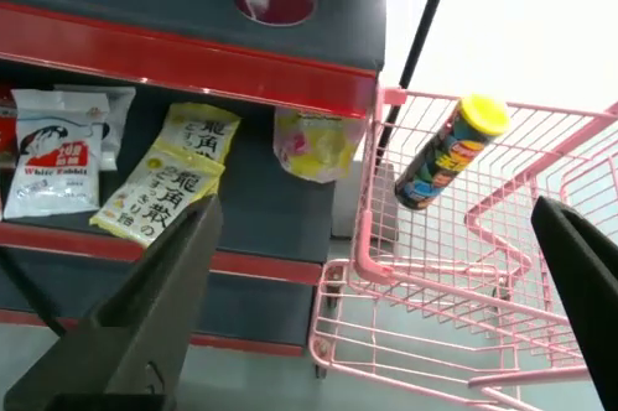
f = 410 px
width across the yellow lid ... 6.4 cm
